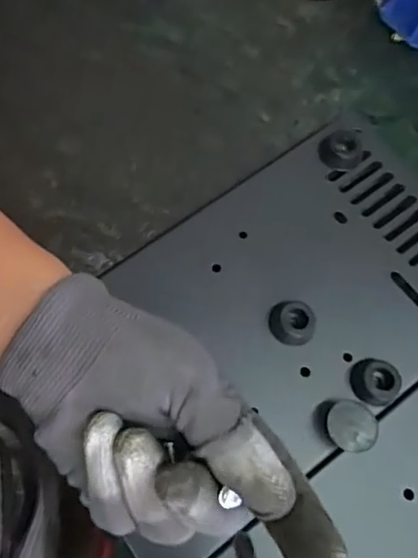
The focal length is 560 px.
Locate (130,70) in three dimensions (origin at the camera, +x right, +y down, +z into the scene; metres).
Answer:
(-0.058, -0.152, 0.388)

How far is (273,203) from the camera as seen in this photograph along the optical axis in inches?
13.98

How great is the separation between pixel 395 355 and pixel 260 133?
163 mm

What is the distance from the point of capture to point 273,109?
39.3 centimetres

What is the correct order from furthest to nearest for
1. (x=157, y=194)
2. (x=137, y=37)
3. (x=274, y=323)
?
(x=137, y=37) > (x=157, y=194) > (x=274, y=323)

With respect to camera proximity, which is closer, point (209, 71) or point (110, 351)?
point (110, 351)

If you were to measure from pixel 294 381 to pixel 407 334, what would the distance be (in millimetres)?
72

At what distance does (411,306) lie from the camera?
1.139 feet

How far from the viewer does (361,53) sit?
41.7 centimetres

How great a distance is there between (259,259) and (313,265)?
0.103ft

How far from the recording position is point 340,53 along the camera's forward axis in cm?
41.5

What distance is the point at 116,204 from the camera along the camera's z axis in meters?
0.357

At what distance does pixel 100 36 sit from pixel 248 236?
0.636 ft

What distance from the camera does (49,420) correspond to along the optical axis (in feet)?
0.744

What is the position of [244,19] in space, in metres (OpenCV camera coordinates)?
(0.024, -0.196, 0.411)

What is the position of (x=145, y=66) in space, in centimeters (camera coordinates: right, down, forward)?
(-4.8, -15.5, 39.2)

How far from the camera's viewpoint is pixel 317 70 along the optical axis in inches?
16.08

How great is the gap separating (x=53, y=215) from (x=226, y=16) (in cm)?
20.3

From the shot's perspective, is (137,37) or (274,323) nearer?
(274,323)

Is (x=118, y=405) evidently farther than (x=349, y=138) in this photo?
No

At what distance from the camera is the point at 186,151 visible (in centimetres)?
37.0

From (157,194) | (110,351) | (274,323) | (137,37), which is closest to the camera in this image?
(110,351)
